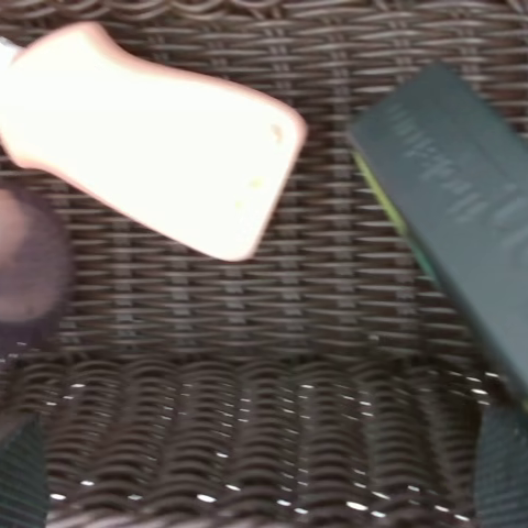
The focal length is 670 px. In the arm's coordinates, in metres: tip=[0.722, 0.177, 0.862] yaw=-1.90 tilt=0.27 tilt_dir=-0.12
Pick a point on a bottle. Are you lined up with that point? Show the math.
Bottle: pixel (189, 153)
Spot straight below the gripper: (268, 303)
Offset right in the image ≈ -0.023 m
Offset up in the image ≈ 0.053 m
Image right, in the arm's axes = (cos(yaw), sin(yaw)) = (cos(-1.90), sin(-1.90)) = (-0.323, -0.946)
Image up, in the arm's axes = (-sin(yaw), cos(yaw)) = (0.946, -0.323)
Move = offset right × image right + offset up × image up = -0.023 × (-0.323, -0.946) + 0.053 × (0.946, -0.323) = (0.058, 0.005) m
New position = tip + move = (0.722, 0.177) + (0.058, 0.005) = (0.780, 0.182) m
Distance to move = √(0.058² + 0.005²) = 0.058 m
Lined up (within 0.02 m)? 0.058 ≥ 0.02, so no
